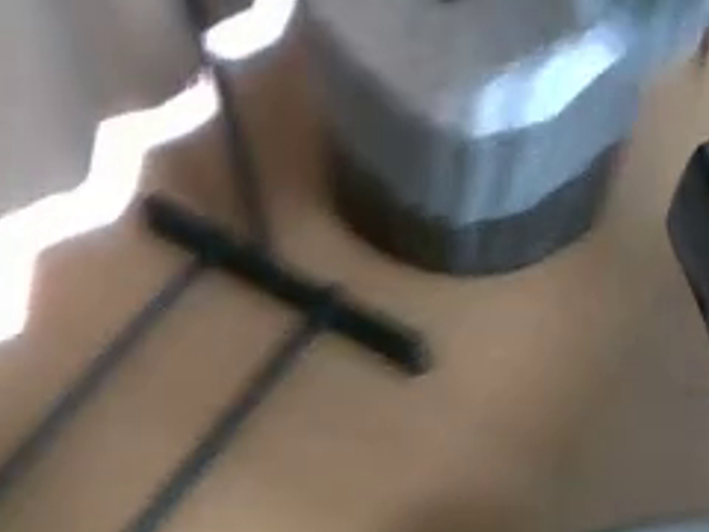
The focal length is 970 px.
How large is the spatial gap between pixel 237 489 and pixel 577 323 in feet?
1.24

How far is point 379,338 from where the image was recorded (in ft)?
3.21

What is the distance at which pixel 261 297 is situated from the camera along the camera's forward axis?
1.02m

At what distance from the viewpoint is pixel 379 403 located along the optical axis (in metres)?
0.95

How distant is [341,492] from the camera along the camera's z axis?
0.90 metres

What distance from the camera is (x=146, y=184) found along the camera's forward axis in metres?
1.11

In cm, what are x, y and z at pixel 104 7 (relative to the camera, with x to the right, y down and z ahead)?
(-25.3, -26.2, 93.9)

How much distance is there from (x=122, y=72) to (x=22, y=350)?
0.32 m

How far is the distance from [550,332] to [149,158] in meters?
0.49

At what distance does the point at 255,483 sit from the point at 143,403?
0.14 m

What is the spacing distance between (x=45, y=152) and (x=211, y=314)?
0.792ft

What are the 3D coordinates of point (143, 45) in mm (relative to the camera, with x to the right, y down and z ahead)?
(-229, -238, 1007)

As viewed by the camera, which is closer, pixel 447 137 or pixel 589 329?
pixel 447 137

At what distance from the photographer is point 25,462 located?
0.92 metres

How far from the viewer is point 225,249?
3.377 ft

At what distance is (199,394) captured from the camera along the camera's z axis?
954mm

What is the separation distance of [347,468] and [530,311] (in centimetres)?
25.3

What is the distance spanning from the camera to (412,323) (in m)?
1.00

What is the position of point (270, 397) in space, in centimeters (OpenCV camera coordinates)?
(-8.6, 12.8, 95.4)
